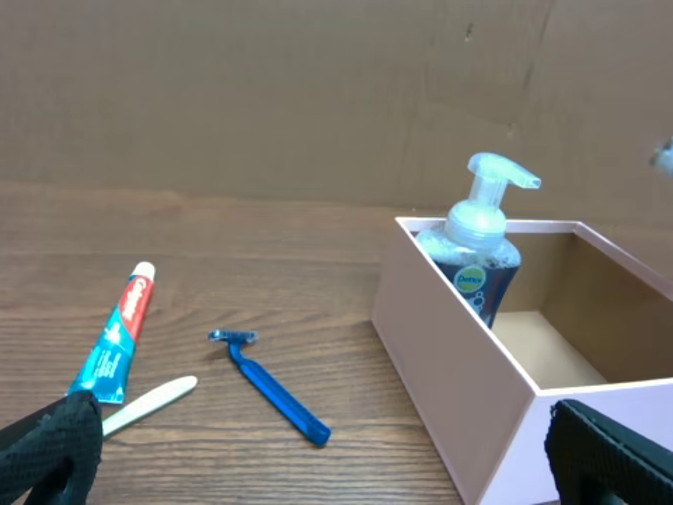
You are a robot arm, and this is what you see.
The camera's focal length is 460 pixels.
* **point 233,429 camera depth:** 0.287 metres
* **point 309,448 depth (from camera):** 0.285 metres
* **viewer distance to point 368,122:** 0.587 metres
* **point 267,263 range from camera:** 0.470 metres
